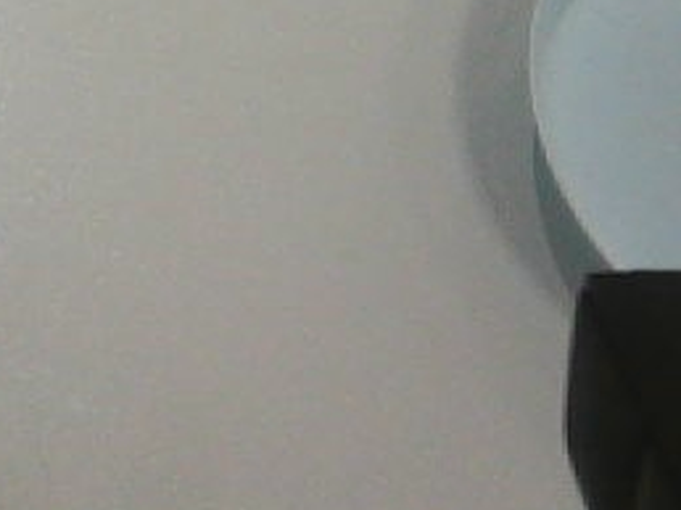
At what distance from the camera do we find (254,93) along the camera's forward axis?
382mm

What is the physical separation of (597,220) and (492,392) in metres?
0.06

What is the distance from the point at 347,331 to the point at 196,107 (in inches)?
3.11

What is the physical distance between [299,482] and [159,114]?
0.362 ft

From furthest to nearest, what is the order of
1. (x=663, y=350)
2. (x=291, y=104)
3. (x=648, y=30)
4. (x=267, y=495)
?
(x=648, y=30) > (x=291, y=104) > (x=267, y=495) > (x=663, y=350)

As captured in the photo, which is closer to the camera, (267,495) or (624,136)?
(267,495)

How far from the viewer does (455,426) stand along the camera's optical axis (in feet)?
1.17

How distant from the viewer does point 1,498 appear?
331 millimetres

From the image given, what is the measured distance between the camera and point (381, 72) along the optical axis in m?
0.39

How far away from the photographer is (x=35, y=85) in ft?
1.22

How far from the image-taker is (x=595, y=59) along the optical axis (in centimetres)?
40.2

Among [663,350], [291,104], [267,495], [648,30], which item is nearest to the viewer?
[663,350]

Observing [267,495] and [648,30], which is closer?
[267,495]

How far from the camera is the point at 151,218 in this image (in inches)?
14.32

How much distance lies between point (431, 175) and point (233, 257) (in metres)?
0.06

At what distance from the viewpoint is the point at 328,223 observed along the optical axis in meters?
0.37

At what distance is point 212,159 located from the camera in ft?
1.22

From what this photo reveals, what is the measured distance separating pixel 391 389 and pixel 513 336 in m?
0.04

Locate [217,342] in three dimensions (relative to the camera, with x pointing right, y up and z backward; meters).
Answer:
(-0.033, -0.023, -0.355)

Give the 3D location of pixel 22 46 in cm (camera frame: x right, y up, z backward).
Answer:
(-9.4, 6.1, -37.6)

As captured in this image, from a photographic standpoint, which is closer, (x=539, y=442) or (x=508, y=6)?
(x=539, y=442)

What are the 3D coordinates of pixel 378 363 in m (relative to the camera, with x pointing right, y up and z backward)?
(0.010, -0.029, -0.360)

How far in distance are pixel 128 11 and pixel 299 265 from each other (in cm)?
9.5
